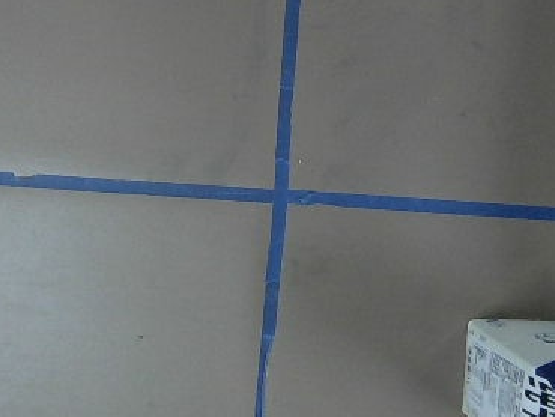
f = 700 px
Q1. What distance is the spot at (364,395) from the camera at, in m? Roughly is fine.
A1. 0.52 metres.

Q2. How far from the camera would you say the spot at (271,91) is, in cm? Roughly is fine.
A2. 49 centimetres.

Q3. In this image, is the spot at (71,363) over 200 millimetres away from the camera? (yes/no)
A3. Yes.

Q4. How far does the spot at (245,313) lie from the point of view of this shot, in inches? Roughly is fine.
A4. 20 inches.

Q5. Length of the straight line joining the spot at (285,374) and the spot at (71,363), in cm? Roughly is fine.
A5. 16 centimetres.

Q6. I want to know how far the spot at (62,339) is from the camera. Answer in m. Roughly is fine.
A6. 0.50 metres.

